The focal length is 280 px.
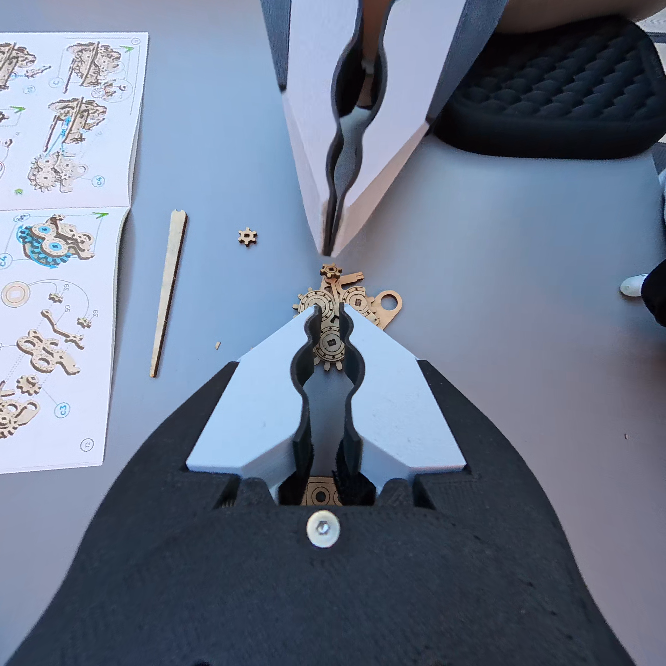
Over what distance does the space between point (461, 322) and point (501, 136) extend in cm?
13.4

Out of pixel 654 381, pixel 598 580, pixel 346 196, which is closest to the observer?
pixel 346 196

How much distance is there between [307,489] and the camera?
14.4cm

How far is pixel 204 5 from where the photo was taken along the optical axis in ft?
0.74

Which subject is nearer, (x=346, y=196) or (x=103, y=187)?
(x=346, y=196)

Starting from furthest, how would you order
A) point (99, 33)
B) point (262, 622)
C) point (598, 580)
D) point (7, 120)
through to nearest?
point (99, 33), point (7, 120), point (598, 580), point (262, 622)

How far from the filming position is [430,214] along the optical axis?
0.620 ft

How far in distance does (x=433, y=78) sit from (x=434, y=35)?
0.01m

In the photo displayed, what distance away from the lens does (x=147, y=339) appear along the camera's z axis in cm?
16.0

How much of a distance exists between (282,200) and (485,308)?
0.15 meters

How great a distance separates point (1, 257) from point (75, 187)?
0.06 metres

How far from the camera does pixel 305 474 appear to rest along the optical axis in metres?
0.15

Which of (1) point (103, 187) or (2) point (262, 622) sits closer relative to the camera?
(2) point (262, 622)

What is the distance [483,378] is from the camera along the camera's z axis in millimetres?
164

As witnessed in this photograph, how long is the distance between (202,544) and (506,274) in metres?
0.20

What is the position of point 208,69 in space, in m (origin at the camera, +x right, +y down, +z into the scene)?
(-0.093, -0.197, 0.210)

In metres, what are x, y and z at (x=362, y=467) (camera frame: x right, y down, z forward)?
(0.008, 0.035, 0.073)

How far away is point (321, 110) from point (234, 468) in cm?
13.0

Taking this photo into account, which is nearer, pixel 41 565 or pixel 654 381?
pixel 41 565

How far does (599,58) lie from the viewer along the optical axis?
207 millimetres

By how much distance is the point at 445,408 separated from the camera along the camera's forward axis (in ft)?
0.26

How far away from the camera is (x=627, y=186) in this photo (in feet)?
0.66

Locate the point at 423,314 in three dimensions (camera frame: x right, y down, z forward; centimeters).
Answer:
(5.5, -1.1, 17.2)
